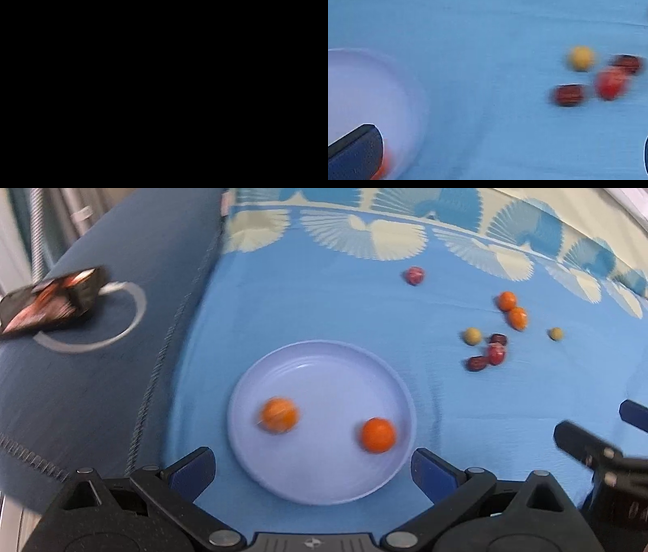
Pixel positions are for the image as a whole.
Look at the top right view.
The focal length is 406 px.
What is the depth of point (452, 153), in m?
0.338
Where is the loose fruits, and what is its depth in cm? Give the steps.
Position in the image: (607, 82)
Opposite edges: (607, 100), (616, 67)
Size in the image = sqrt((616 - 607)^2 + (100 - 67)^2) = 34 px
Real size: about 3.3 cm
Depth = focal length * real size / size in the image = 406 * 3.3 / 34 = 39.4 cm
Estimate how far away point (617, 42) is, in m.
0.448
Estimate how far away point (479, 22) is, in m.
0.478
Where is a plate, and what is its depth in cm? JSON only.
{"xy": [339, 84], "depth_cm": 38.8}
